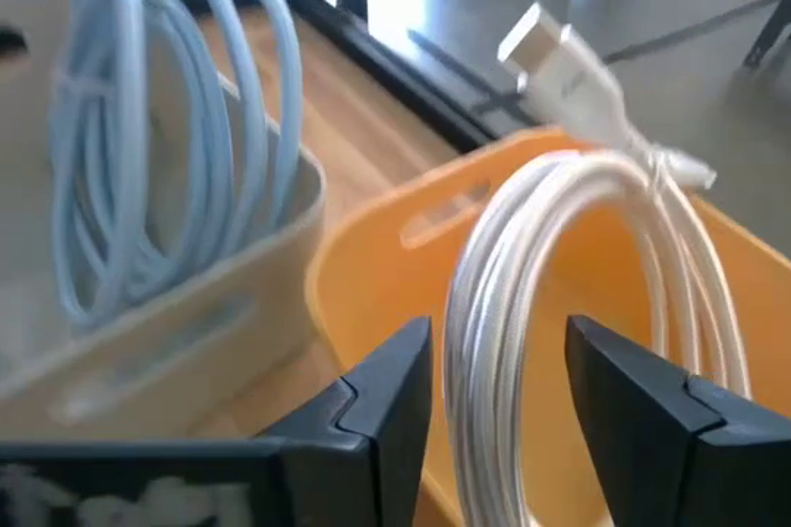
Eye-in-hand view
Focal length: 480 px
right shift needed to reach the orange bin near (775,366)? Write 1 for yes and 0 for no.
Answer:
1
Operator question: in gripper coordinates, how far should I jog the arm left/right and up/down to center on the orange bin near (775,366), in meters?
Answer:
You'd move 0.110 m to the right and 0.047 m down.
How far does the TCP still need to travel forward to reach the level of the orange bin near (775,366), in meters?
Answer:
Something like 0.063 m.
